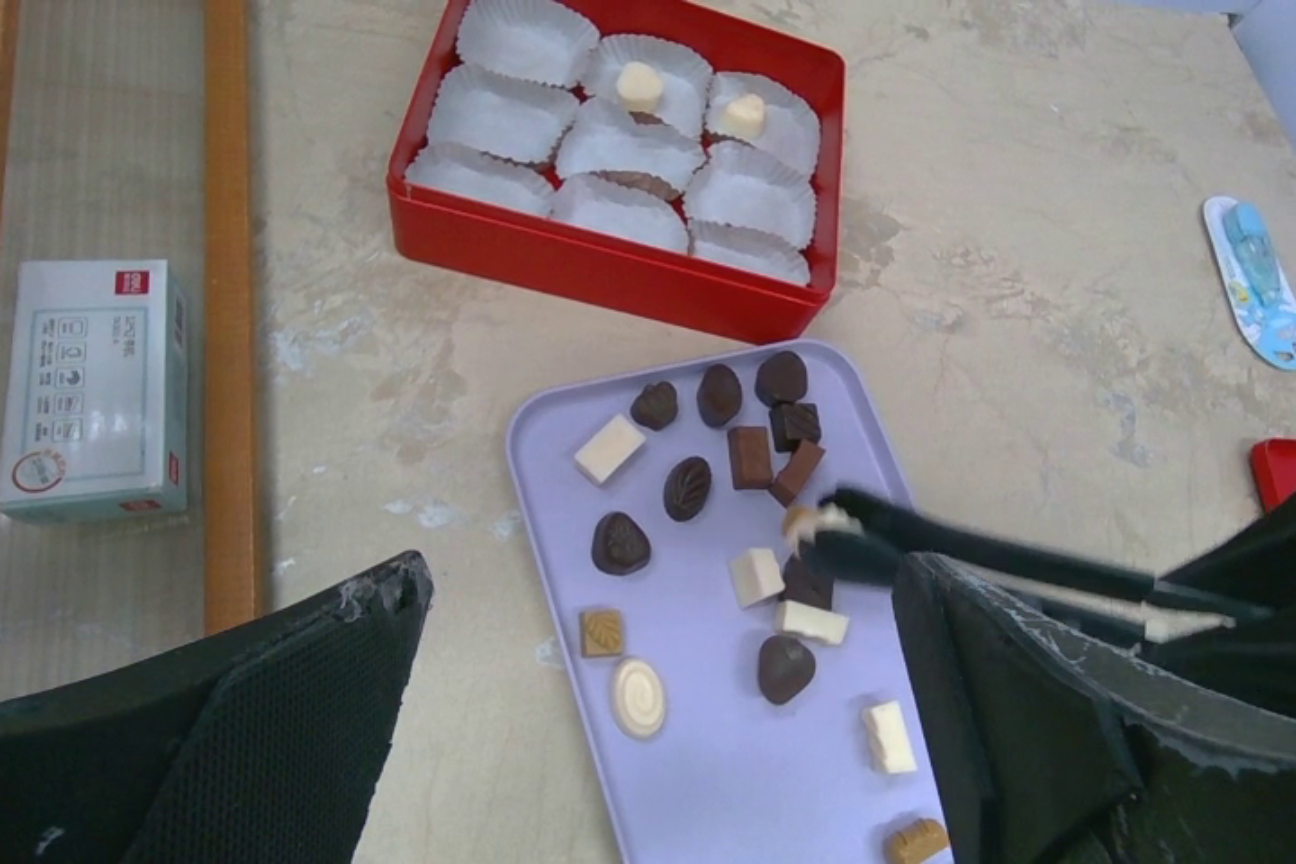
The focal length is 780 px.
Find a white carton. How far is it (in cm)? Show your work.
Location: (85, 387)
Edges: (92, 262), (97, 519)
Apparent size = √((97 - 92)² + (519 - 262)²) = 257 px
Physical size ≈ 11.3 cm
Depth = focal length · physical size / apparent size = 780 · 11.3 / 257 = 34.3 cm
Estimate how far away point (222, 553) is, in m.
0.336
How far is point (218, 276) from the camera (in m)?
0.381
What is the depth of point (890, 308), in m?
0.527
